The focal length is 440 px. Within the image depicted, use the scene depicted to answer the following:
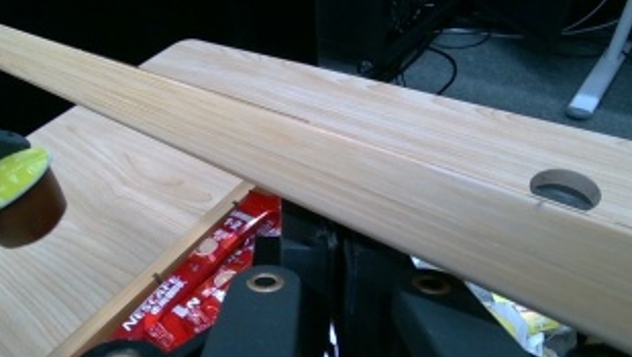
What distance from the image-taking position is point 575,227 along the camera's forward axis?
6.1 cm

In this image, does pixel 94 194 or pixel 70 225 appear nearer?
pixel 70 225

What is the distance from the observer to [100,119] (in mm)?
531

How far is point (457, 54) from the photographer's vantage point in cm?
178.7

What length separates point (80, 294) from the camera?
34.0 cm

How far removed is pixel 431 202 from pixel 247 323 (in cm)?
3.4

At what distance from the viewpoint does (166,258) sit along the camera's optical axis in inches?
10.22

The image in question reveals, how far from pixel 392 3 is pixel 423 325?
1714 mm

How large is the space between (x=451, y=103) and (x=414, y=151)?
0.09 m

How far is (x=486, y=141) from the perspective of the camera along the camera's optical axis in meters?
0.42

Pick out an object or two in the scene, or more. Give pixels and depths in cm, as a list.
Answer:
- smooth pine lid [345,160]: 7.8 cm

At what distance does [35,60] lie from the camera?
14.9 cm

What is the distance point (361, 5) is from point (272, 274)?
161.8 centimetres

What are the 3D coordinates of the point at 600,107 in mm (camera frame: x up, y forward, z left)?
(217, 1431, -873)

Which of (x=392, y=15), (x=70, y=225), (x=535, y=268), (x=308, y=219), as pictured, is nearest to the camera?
(x=535, y=268)

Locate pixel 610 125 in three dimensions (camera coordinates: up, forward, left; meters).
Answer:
(0.153, 1.364, -0.862)

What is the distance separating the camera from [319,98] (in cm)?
50.3

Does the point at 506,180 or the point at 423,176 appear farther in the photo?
the point at 506,180
